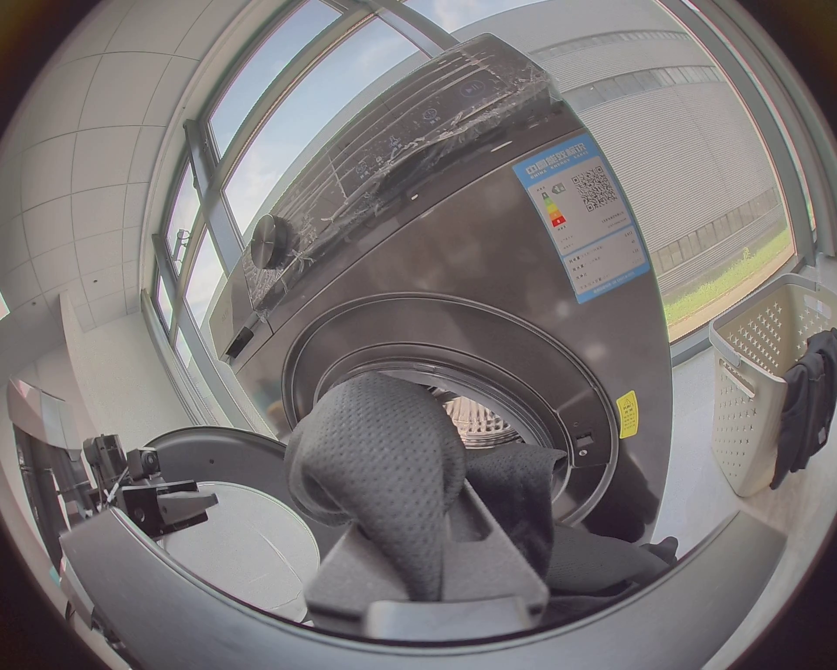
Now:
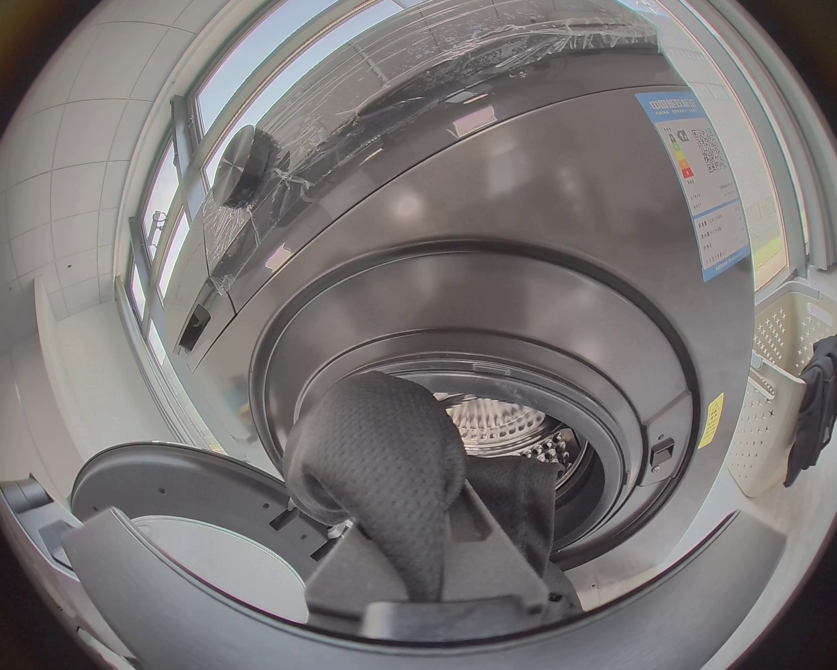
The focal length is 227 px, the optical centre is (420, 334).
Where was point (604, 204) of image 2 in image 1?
[494, 261]
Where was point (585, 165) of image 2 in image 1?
[478, 237]
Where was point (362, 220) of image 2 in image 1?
[348, 281]
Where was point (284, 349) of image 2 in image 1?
[307, 358]
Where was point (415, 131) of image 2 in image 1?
[372, 226]
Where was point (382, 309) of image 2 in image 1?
[366, 333]
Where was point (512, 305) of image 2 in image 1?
[440, 330]
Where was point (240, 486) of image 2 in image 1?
[272, 461]
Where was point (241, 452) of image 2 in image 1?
[272, 439]
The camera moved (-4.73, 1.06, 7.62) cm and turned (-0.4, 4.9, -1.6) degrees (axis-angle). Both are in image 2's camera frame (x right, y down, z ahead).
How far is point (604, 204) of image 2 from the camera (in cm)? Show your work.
In image 1: (494, 261)
Lens distortion: too large to triangulate
Estimated depth ≈ 8.0 cm
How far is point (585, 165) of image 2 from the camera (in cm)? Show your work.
In image 1: (478, 237)
Lens distortion: too large to triangulate
Estimated depth ≈ 7.6 cm
